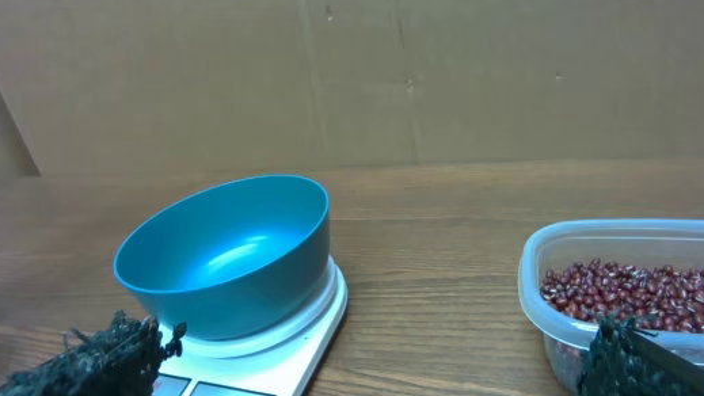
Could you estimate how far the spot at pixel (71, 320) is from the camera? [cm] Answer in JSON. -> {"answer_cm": 46.2}
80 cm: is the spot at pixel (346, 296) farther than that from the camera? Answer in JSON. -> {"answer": false}
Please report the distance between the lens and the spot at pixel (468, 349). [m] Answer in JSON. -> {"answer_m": 0.329}
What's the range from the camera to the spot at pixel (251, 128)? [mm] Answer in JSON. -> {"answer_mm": 724}
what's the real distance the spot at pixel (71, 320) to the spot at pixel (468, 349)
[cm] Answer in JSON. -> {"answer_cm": 39.3}
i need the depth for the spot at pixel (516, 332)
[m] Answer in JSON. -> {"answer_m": 0.335}
